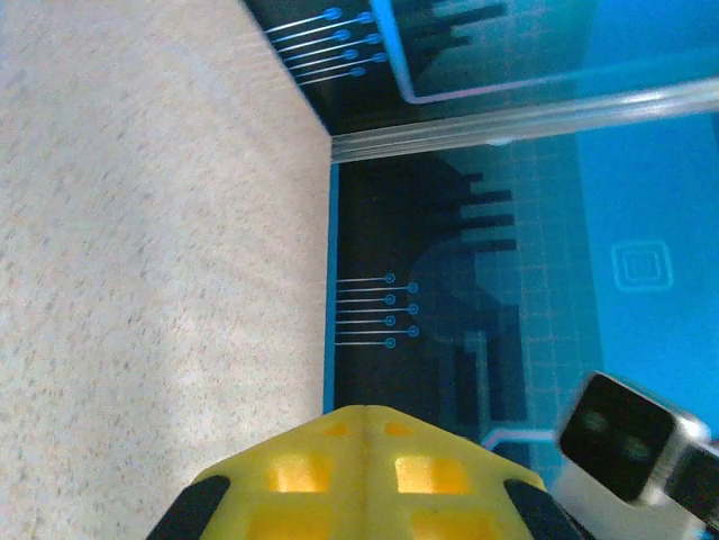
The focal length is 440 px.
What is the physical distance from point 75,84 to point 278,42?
368 mm

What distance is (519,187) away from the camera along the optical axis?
0.727 m

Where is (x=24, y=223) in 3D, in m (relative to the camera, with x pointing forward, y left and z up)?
(0.247, 0.191, 0.026)

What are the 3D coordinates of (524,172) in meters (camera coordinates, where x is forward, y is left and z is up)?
(0.729, -0.276, 0.162)

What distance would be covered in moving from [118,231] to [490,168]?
0.609 metres

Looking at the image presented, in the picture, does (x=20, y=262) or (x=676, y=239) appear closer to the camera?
(x=20, y=262)

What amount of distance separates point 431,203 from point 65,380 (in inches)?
24.23

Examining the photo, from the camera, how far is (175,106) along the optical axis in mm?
380

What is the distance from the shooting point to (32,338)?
24.7cm

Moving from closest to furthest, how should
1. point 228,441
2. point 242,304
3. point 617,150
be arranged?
point 228,441
point 242,304
point 617,150

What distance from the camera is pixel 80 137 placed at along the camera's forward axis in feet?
0.937

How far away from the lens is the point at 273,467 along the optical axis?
0.223 feet

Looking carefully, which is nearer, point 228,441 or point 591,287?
point 228,441

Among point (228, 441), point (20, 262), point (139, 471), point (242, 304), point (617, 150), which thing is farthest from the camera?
point (617, 150)

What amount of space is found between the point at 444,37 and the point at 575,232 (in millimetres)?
353

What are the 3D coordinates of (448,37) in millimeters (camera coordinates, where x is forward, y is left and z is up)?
(587, -121, 313)

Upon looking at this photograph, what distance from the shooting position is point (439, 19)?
1.832 ft

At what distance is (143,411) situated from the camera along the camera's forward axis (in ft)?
1.055

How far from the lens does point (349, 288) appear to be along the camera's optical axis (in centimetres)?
77.2

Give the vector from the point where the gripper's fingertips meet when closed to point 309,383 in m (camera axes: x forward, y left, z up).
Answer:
(0.525, 0.072, -0.126)

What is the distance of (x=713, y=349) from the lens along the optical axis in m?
0.594

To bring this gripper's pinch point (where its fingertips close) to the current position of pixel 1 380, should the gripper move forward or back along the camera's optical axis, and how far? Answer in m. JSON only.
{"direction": "forward", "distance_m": 0.137}

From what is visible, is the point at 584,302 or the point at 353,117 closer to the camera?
the point at 584,302

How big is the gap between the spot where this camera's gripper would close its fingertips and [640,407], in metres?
0.132

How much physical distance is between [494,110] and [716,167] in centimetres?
33.7

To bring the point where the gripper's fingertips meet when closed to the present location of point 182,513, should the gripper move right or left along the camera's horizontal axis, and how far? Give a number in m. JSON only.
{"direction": "left", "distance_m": 0.024}

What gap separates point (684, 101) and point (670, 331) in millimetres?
355
